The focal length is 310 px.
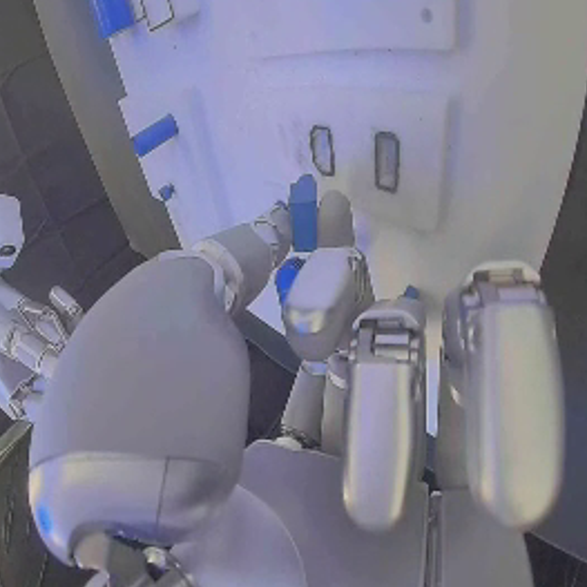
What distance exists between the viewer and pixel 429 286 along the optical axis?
16.1 cm

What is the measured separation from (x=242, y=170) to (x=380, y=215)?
0.11m

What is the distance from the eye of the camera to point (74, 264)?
964 mm

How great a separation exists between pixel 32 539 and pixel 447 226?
1.00m

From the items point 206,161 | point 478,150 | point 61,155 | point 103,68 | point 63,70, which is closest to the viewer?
point 478,150

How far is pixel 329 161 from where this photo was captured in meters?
0.15

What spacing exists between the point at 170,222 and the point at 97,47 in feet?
0.70

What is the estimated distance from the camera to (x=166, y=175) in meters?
0.28

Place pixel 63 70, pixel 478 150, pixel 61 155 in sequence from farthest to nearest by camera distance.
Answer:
pixel 61 155 → pixel 63 70 → pixel 478 150

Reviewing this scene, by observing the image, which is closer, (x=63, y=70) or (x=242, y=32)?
(x=242, y=32)

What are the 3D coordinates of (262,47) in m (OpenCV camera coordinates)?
(-0.015, -0.105, 0.139)

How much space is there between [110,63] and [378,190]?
337 mm

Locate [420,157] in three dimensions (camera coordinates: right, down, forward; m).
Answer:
(0.056, -0.046, 0.119)

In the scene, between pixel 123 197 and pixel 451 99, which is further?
pixel 123 197

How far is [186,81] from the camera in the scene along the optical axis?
202 mm

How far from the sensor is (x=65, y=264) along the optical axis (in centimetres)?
93.0

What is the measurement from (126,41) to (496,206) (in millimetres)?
322

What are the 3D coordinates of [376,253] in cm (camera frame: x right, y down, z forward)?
(4.9, -1.9, 17.4)

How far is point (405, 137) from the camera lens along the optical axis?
0.12 metres

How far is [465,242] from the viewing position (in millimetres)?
133

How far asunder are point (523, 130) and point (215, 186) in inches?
8.56

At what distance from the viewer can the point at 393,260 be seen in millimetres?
169

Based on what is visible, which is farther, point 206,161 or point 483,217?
point 206,161
